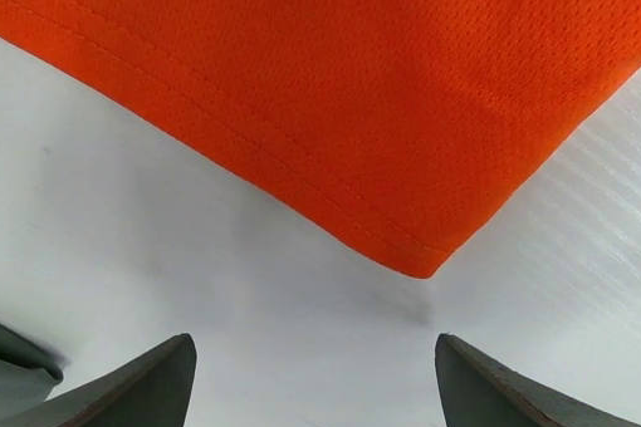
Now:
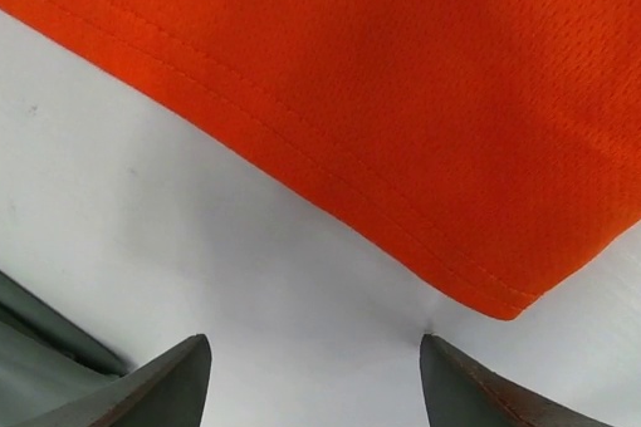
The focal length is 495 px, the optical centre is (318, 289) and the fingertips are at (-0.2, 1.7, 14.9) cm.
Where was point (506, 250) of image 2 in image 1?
[418, 209]
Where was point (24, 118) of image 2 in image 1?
out of view
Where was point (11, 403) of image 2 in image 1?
out of view
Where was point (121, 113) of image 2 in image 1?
[28, 86]
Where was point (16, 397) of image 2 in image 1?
out of view
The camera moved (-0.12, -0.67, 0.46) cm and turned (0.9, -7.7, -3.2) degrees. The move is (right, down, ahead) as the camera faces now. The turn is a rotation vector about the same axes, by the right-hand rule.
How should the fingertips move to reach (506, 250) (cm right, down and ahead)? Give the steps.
In image 1: (418, 209)
Lens distortion: small
Without the rotation = (418, 209) rotated by (-0.9, 7.7, 3.2) degrees = (494, 222)
Shift in y = 222 − 250 = -28 px
Pixels from centre = 222 − 289 = -67 px
Depth = (focal length × move down − pixels from centre × move ahead) ÷ shift = (495 × (-0.67) − (-67) × 0.46) ÷ (-28) = (-331.65 − (-30.82)) ÷ (-28) = -300.83 ÷ (-28) = 10.7 cm
Right of the camera = (x − centre x) × depth ÷ focal length = (506 − 318) × 10.7 ÷ 495 = 4.1 cm
Down from the camera = (y − centre y) × depth ÷ focal length = (250 − 289) × 10.7 ÷ 495 = -0.8 cm
Offset = (right, down, depth) − fingertips = (4.1, -0.8, 10.7) − (-0.2, 1.7, 14.9) = (4.3, -2.5, -4.2) cm
Is that point where the fingertips would close? no
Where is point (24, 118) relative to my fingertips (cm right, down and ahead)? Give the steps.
In image 1: out of view, so can't triangulate
Depth by eye ≈ 14.5 cm
Right of the camera = (x − centre x) × depth ÷ focal length = (24 − 318) × 14.5 ÷ 495 = -8.6 cm
Down from the camera = (y − centre y) × depth ÷ focal length = (118 − 289) × 14.5 ÷ 495 = -5.0 cm
Offset = (right, down, depth) − fingertips = (-8.6, -5.0, 14.5) − (-0.2, 1.7, 14.9) = (-8.4, -6.7, -0.4) cm
Is that point where the fingertips would close? no
